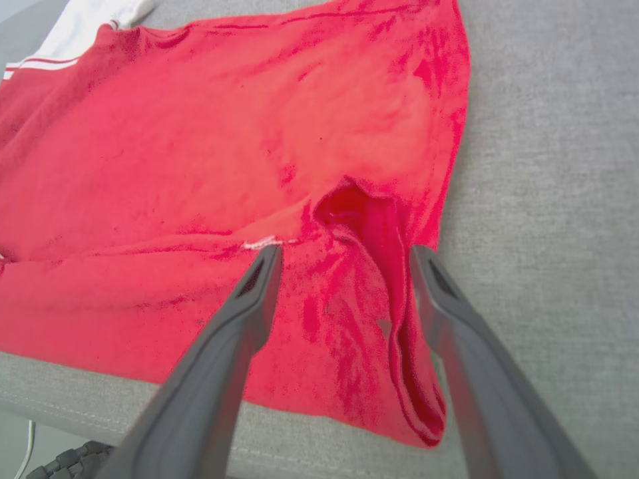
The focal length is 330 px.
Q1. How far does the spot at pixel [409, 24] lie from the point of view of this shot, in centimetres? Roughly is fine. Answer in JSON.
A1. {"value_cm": 17}

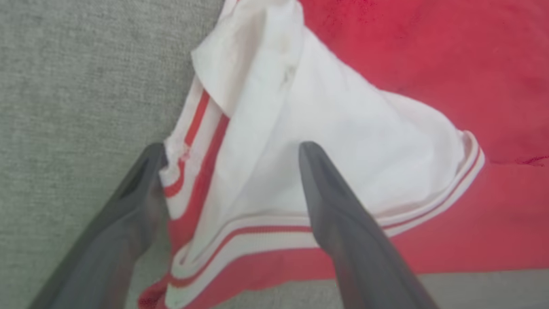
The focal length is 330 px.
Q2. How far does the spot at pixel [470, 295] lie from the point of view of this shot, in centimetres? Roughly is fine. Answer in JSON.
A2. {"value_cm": 21}

